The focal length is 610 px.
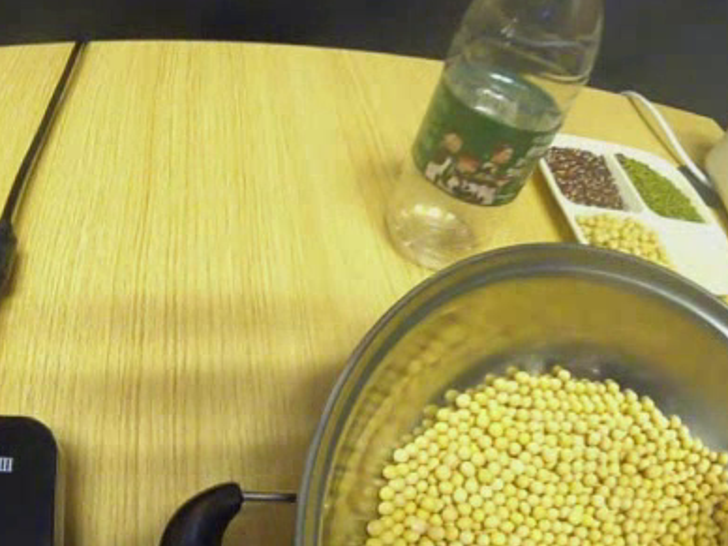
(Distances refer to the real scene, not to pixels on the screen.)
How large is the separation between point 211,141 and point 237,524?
26.9cm

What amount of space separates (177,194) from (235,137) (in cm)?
7.3

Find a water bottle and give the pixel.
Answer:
(511,85)

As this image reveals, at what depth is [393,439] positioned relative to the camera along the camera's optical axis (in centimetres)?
23.8

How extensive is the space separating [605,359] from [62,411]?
0.259 m

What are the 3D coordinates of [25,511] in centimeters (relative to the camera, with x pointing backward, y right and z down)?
(-15.7, -10.8, 8.7)

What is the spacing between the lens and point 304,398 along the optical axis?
26.5 cm

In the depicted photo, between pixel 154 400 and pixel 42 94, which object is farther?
pixel 42 94

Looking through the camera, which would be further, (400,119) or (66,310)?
(400,119)

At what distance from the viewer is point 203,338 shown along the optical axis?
0.897 ft

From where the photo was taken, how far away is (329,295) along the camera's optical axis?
0.310 meters

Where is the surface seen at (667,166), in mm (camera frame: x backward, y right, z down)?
(-469, 265, -108)

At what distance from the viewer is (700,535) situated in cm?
24.4

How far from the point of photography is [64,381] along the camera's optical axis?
0.239 m

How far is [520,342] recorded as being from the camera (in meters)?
0.273

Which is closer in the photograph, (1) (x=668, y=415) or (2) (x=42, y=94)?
(1) (x=668, y=415)

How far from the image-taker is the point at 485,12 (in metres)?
0.241

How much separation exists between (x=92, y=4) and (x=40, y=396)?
439 mm
